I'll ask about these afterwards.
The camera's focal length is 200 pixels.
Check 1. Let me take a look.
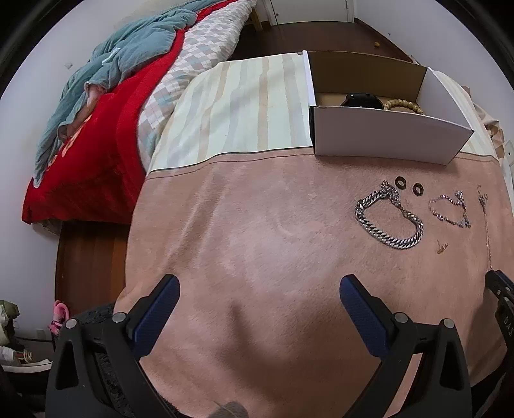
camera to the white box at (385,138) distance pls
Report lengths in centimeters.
14.6 cm from the camera.
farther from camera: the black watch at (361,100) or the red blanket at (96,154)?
The red blanket, it's more distant.
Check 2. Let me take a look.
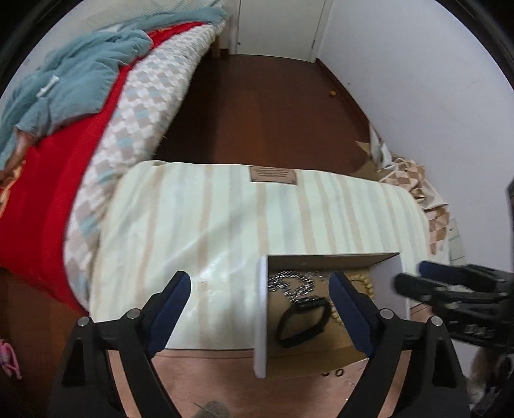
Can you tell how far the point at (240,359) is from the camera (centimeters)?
That's 19.1 cm.
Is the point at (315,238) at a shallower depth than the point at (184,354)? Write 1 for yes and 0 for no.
0
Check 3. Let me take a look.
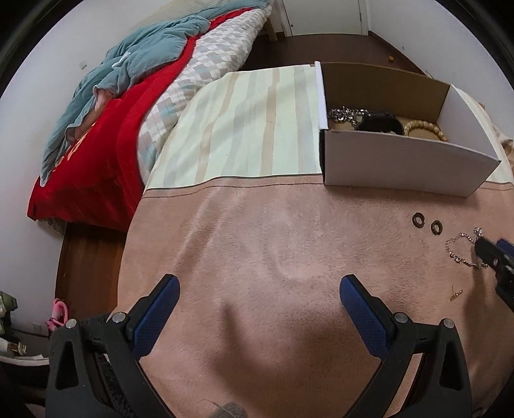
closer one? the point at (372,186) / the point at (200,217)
The point at (372,186) is the nearer one.
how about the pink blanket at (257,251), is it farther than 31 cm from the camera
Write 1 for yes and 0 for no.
0
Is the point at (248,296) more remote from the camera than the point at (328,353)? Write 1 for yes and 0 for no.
1
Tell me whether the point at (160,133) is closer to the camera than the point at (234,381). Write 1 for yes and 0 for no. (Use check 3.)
0
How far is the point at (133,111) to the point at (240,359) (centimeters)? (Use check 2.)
Best guess: 49.6 cm.
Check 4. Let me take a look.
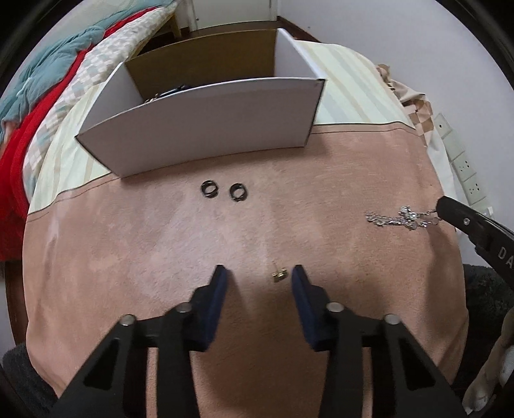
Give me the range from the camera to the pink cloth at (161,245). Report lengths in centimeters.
It's 13.3 cm away.
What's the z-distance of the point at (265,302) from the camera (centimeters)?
About 12.1 cm.
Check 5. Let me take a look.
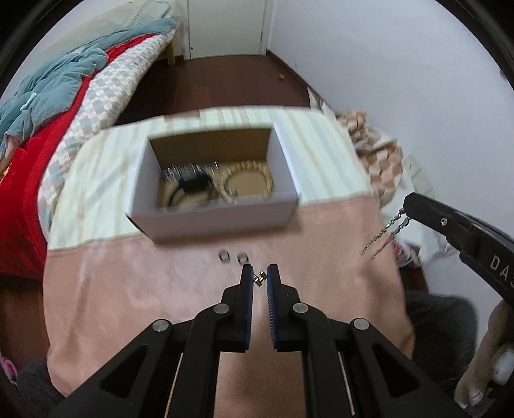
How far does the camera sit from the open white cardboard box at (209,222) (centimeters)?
Maybe 20.6 cm.
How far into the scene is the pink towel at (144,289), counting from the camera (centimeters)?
It's about 19.7 cm away.
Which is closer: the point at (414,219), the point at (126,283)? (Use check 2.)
The point at (126,283) is closer to the camera.
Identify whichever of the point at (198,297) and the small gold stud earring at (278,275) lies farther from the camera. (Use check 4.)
The small gold stud earring at (278,275) lies farther out.
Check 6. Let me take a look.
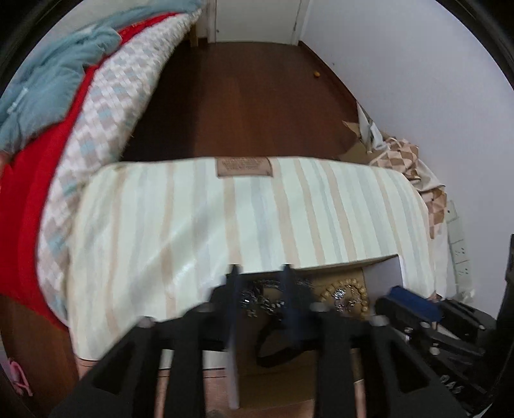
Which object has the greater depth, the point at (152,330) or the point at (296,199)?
The point at (296,199) sits farther back.
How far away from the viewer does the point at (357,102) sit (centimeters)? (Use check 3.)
It's about 18.6 cm away.
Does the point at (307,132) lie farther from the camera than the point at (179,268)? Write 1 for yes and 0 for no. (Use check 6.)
1
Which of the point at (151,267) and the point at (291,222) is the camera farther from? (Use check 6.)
The more distant is the point at (291,222).
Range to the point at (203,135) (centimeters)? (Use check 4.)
12.9 cm or so.
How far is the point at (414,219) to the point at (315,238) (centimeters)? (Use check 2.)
About 23.2 cm.
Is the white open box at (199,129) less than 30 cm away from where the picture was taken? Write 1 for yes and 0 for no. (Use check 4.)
1
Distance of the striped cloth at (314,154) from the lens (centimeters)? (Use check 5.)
Estimated at 32.4 cm.
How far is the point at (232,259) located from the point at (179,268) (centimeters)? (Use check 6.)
About 6.0 cm, straight-line.
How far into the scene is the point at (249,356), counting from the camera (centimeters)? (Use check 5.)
Depth: 17.8 cm.
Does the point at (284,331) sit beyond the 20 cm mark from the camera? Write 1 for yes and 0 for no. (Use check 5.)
0
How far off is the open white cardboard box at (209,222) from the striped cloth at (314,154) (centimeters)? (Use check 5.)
Around 22.5 cm.
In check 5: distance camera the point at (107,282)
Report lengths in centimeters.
Close to 19.0 cm.
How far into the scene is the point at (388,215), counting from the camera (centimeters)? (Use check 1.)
I'd say 15.8 cm.
